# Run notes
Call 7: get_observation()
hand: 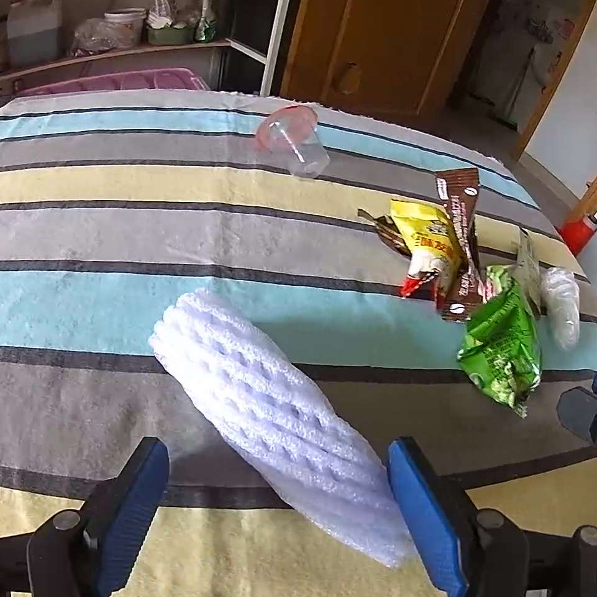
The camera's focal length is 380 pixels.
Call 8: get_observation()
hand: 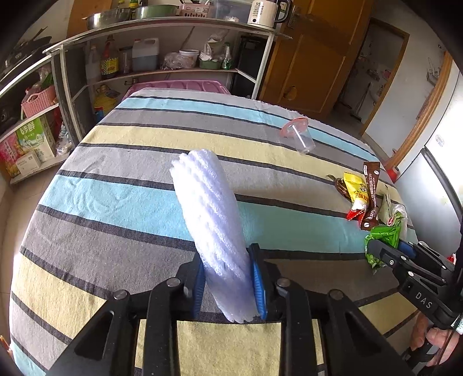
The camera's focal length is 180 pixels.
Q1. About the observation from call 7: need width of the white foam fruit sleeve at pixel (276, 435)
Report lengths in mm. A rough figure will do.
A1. 33 mm.

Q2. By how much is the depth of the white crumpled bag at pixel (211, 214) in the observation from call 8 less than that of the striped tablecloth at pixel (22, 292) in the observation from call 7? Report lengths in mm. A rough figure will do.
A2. 45 mm.

